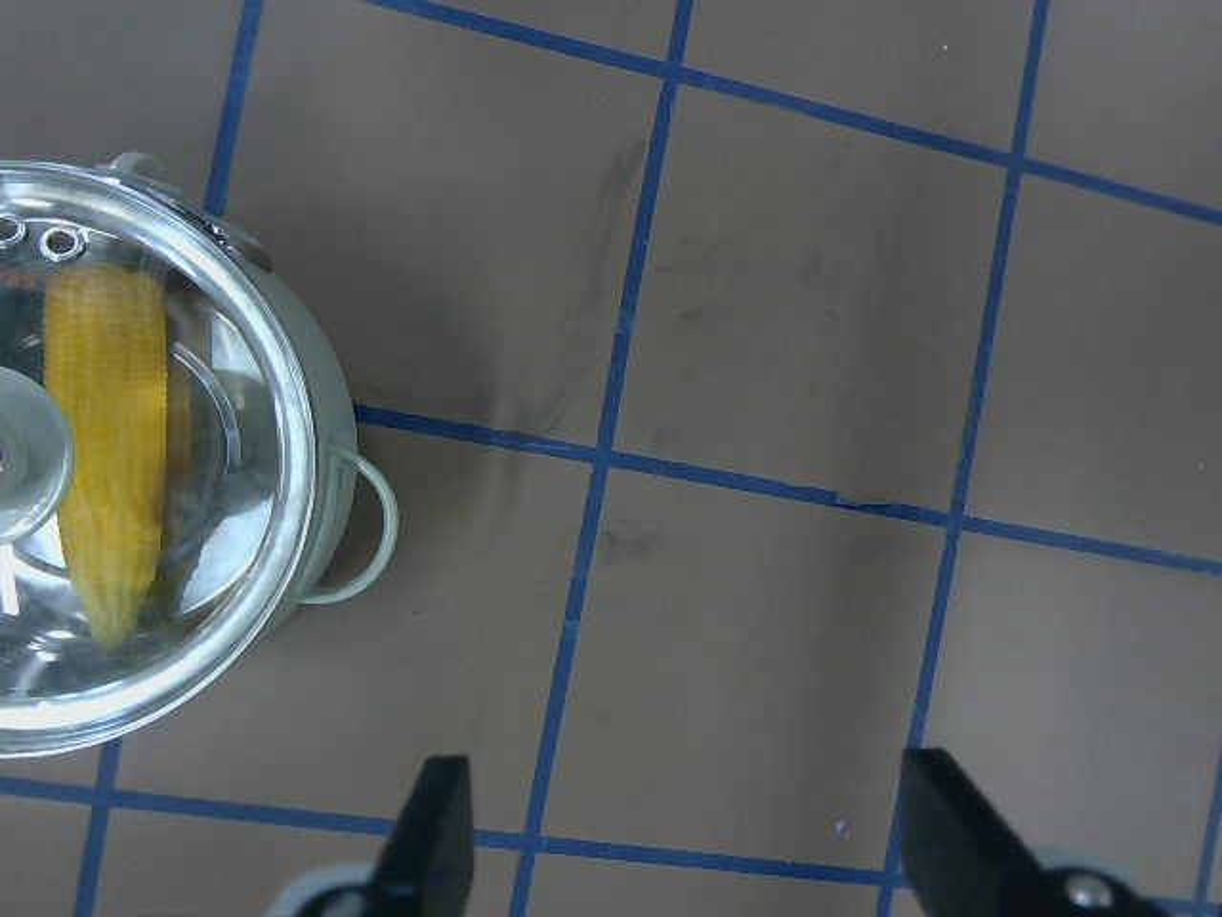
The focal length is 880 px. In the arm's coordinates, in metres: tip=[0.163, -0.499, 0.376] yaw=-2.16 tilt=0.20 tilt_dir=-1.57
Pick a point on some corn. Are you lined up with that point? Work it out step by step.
Corn: at (104, 333)
Spot straight below the gripper: (534, 568)
Error right in the image ≈ -0.201 m
Error up in the image ≈ 0.124 m
Image right, in the arm's axes = (cos(yaw), sin(yaw)) = (cos(-2.16), sin(-2.16)) = (-0.556, -0.831)
Image up, in the arm's axes = (-sin(yaw), cos(yaw)) = (0.831, -0.556)
Move = error right × image right + error up × image up = -0.201 × (-0.556, -0.831) + 0.124 × (0.831, -0.556) = (0.215, 0.098) m
Target = tip + move = (0.163, -0.499) + (0.215, 0.098) = (0.378, -0.401) m
Distance to move = √(0.215² + 0.098²) = 0.236 m
Lined up (within 0.02 m)? 0.236 ≥ 0.02, so no
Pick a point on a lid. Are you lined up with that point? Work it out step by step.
Lid: at (159, 428)
Spot straight below the gripper: (534, 568)
Error right in the image ≈ -0.186 m
Error up in the image ≈ 0.082 m
Image right, in the arm's axes = (cos(yaw), sin(yaw)) = (cos(-2.16), sin(-2.16)) = (-0.556, -0.831)
Image up, in the arm's axes = (-sin(yaw), cos(yaw)) = (0.831, -0.556)
Move = error right × image right + error up × image up = -0.186 × (-0.556, -0.831) + 0.082 × (0.831, -0.556) = (0.172, 0.109) m
Target = tip + move = (0.163, -0.499) + (0.172, 0.109) = (0.335, -0.390) m
Distance to move = √(0.172² + 0.109²) = 0.204 m
Lined up (within 0.02 m)? 0.204 ≥ 0.02, so no
